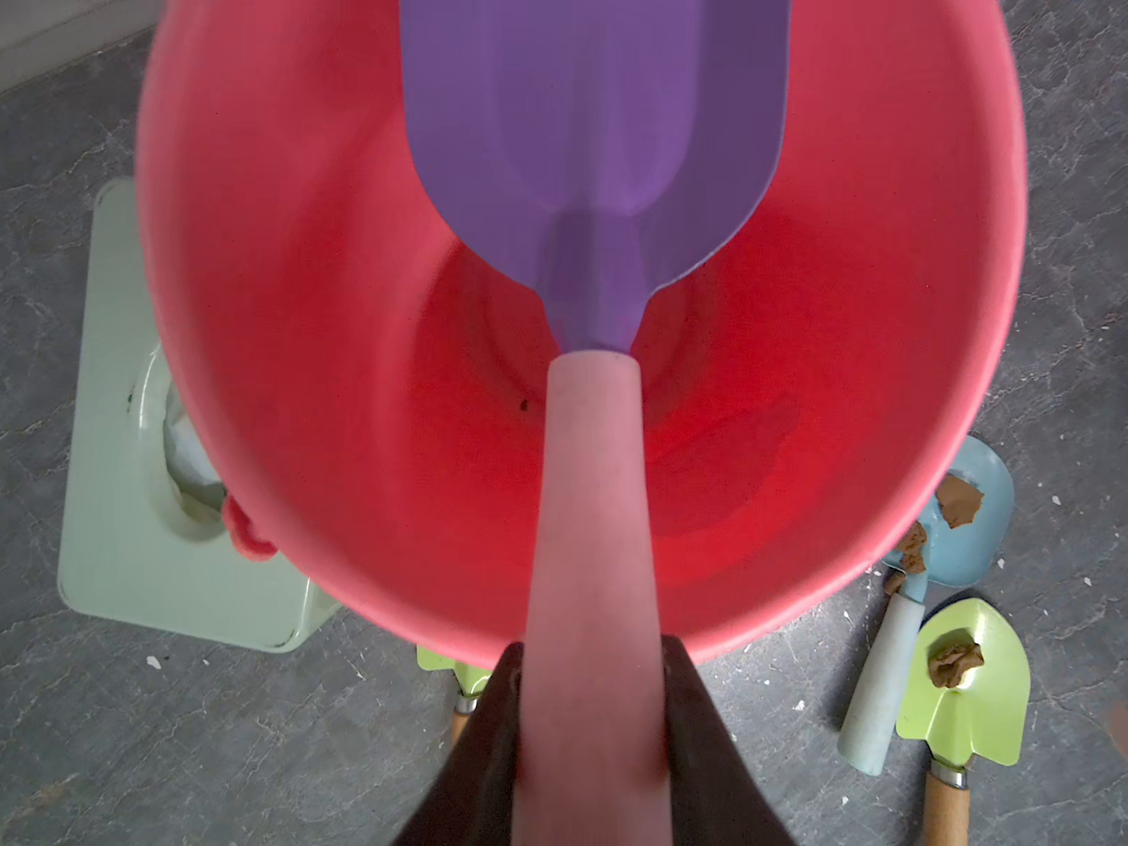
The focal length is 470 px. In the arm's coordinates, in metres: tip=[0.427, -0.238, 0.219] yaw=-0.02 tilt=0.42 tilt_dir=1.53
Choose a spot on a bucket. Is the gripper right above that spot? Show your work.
Bucket: at (906, 367)
Going straight down, the gripper lands at: (590, 473)
Gap right in the picture: about 0.086 m
Gap up in the picture: about 0.058 m
Picture right, in the arm's axes = (cos(yaw), sin(yaw)) = (cos(-0.02), sin(-0.02)) = (1.000, -0.020)
Picture up, in the arm's axes = (-sin(yaw), cos(yaw)) = (0.020, 1.000)
Move = gap right * picture right + gap up * picture up = 0.086 * (1.000, -0.020) + 0.058 * (0.020, 1.000) = (0.087, 0.056) m
Target = tip + move = (0.427, -0.238) + (0.087, 0.056) = (0.514, -0.182) m
Distance to move = sqrt(0.087^2 + 0.056^2) = 0.103 m
Lined up (within 0.02 m)? 0.103 >= 0.02, so no
